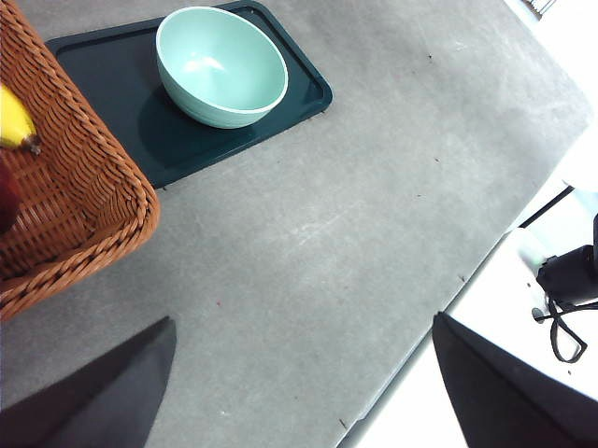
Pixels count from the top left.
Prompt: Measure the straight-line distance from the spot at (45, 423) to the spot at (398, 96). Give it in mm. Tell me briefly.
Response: Roughly 562 millimeters.

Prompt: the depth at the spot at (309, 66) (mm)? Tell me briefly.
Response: Looks like 506 millimeters.

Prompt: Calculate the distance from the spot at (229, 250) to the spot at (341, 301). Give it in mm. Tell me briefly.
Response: About 115 millimeters, straight-line.

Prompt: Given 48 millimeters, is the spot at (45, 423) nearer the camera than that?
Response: no

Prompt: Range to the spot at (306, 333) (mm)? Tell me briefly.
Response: Approximately 368 millimeters.

